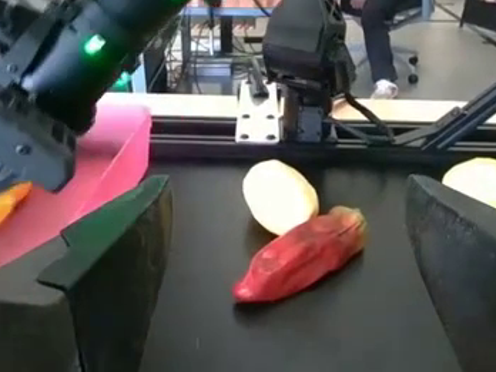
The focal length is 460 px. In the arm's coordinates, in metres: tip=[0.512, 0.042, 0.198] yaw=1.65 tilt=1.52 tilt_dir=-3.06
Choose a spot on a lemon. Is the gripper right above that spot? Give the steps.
Lemon: at (281, 197)
Spot straight below the gripper: below the picture
Gap right in the picture ≈ 0.011 m
Gap up in the picture ≈ 0.242 m
Picture right, in the arm's axes = (cos(yaw), sin(yaw)) = (cos(1.65), sin(1.65)) = (-0.079, 0.997)
Picture up, in the arm's axes = (-sin(yaw), cos(yaw)) = (-0.997, -0.079)
Move = gap right · picture right + gap up · picture up = 0.011 · (-0.079, 0.997) + 0.242 · (-0.997, -0.079) = (-0.242, -0.008) m
Goal = tip + move = (0.512, 0.042) + (-0.242, -0.008) = (0.270, 0.034) m
Distance to move = √((-0.242)² + (-0.008)²) = 0.242 m
Lined up (within 0.02 m)? 0.242 ≥ 0.02, so no
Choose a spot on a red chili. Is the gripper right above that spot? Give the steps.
Red chili: at (305, 254)
Spot straight below the gripper: below the picture
Gap right in the picture ≈ 0.027 m
Gap up in the picture ≈ 0.182 m
Picture right, in the arm's axes = (cos(yaw), sin(yaw)) = (cos(1.65), sin(1.65)) = (-0.079, 0.997)
Picture up, in the arm's axes = (-sin(yaw), cos(yaw)) = (-0.997, -0.079)
Move = gap right · picture right + gap up · picture up = 0.027 · (-0.079, 0.997) + 0.182 · (-0.997, -0.079) = (-0.184, 0.013) m
Goal = tip + move = (0.512, 0.042) + (-0.184, 0.013) = (0.328, 0.055) m
Distance to move = √((-0.184)² + 0.013²) = 0.184 m
Lined up (within 0.02 m)? 0.184 ≥ 0.02, so no
